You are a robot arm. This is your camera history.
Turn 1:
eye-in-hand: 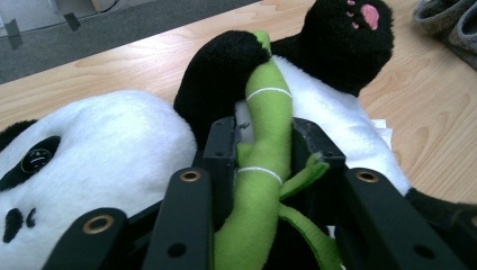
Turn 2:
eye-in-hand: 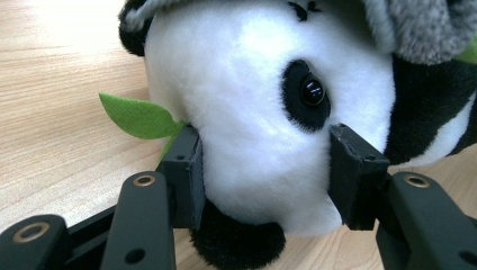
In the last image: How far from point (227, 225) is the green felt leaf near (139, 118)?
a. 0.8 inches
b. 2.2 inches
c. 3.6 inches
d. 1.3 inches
b
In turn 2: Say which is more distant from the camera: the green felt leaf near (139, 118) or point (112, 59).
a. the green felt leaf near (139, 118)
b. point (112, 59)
b
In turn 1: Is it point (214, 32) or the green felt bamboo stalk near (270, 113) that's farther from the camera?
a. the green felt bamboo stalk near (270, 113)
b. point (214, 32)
b
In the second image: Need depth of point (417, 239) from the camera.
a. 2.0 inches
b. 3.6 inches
a
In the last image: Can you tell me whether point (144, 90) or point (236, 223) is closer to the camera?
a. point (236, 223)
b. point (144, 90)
a
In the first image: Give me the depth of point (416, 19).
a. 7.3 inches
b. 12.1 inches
b
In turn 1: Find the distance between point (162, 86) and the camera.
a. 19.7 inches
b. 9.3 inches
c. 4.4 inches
b
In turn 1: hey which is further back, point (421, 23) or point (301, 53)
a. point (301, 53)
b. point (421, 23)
b
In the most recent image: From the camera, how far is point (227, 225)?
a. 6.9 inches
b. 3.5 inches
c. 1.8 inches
b
